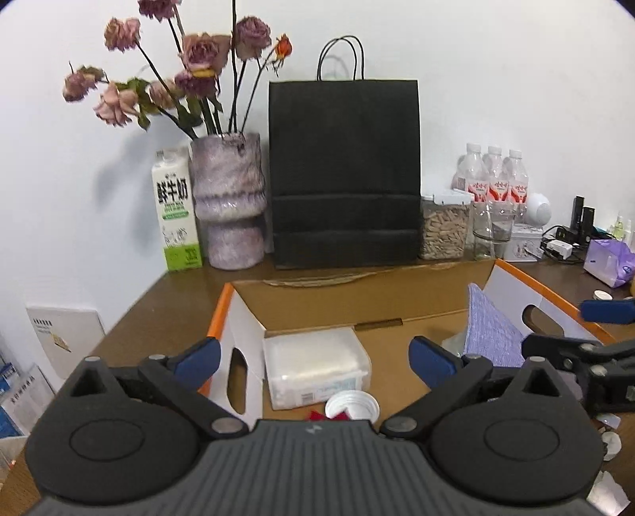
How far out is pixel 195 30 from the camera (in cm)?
45.0

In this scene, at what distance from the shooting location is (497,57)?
0.47 meters

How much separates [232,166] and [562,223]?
2.808ft

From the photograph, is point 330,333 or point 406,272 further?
point 406,272

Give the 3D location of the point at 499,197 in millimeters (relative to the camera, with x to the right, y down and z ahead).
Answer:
(400, -148, 542)

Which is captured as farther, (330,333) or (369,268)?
(369,268)

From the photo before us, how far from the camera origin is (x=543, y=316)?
24.4cm

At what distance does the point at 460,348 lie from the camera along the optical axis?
0.714ft

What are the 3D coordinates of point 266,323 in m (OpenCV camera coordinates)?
(-0.055, 0.065, 0.325)

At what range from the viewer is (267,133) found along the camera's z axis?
1.793ft

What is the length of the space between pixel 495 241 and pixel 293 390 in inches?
18.58

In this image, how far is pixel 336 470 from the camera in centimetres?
4.5

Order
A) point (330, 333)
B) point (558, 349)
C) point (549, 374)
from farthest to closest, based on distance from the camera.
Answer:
1. point (330, 333)
2. point (558, 349)
3. point (549, 374)

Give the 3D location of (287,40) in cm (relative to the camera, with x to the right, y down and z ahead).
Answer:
(-3.8, -30.0, 31.0)

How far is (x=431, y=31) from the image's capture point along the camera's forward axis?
1.496 ft

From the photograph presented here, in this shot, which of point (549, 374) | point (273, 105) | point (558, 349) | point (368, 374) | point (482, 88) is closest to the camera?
point (549, 374)

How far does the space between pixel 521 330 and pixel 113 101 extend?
61.3 cm

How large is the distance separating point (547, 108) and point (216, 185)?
808 millimetres

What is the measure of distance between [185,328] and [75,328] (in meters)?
0.72

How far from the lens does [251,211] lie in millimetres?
492

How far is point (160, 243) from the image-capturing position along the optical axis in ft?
2.06

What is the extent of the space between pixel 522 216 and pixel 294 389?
2.098 feet
